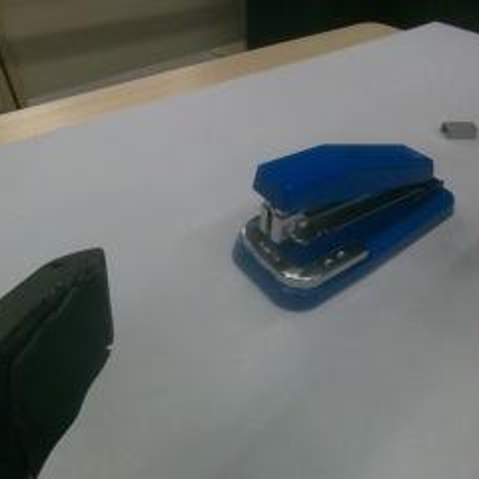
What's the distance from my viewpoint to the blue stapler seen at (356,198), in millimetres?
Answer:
222mm.
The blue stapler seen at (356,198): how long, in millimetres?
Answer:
113mm.
